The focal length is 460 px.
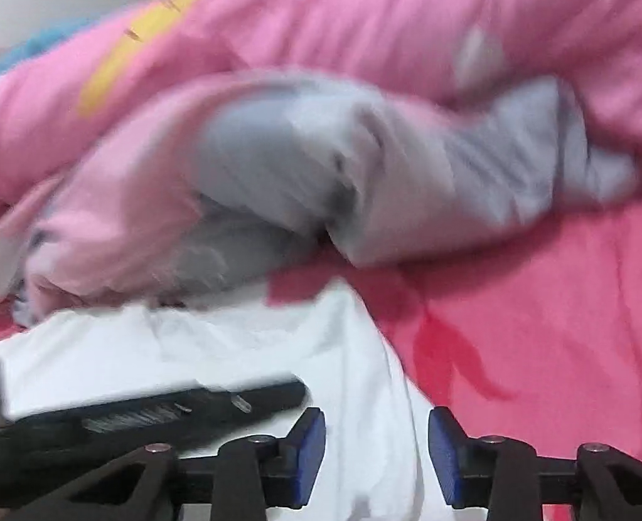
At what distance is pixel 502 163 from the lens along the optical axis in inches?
12.29

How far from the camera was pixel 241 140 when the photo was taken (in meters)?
0.28

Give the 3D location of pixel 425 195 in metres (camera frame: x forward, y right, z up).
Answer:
(0.266, 0.060, 0.038)

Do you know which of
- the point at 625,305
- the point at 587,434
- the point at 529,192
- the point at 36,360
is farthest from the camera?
the point at 36,360

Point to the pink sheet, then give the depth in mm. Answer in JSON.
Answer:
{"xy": [570, 354], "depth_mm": 230}

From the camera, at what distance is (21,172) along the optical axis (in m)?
0.42

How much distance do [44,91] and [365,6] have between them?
0.31 metres

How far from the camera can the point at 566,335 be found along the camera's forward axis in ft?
0.80

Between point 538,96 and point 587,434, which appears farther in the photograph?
point 538,96

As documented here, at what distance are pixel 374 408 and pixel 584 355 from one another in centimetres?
12.0

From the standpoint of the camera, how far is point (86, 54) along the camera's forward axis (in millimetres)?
385

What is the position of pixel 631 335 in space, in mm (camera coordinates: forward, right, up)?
(225, 177, -40)

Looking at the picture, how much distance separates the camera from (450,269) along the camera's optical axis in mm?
324

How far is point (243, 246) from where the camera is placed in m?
0.38

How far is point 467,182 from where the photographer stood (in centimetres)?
27.5

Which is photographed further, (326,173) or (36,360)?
(36,360)

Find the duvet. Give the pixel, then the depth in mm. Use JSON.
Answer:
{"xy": [445, 84], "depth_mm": 337}

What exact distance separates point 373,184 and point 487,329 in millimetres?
109

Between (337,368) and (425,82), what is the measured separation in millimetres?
223
